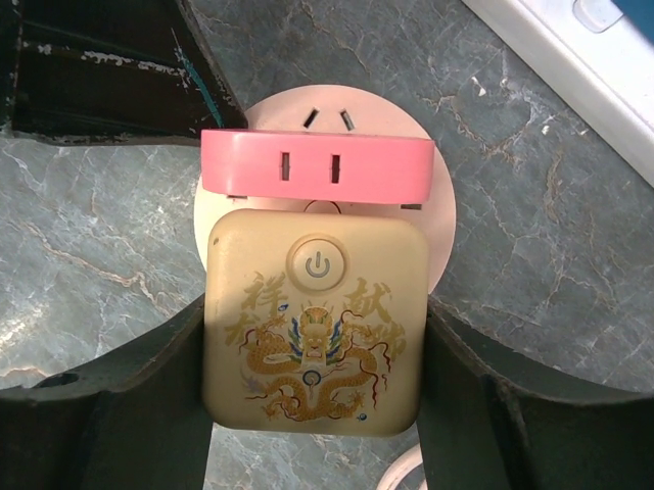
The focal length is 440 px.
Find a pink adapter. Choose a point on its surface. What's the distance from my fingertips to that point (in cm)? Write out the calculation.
Where the fingertips would meet: pixel (314, 296), depth: about 15.0 cm
Pink adapter: pixel (260, 163), depth: about 11.1 cm
Forward = object depth - fingertip depth = 11.1 - 15.0 = -3.9 cm
Right of the fingertips: about -1.3 cm
Down from the fingertips: about -3.8 cm
Straight-line distance = sqrt(forward^2 + right^2 + down^2) = sqrt((-3.9)^2 + (-1.3)^2 + (-3.8)^2) = 5.6 cm
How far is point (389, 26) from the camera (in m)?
0.189
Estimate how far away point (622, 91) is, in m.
0.156
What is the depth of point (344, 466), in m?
0.210
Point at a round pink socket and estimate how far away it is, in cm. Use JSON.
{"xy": [341, 109], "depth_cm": 16.4}
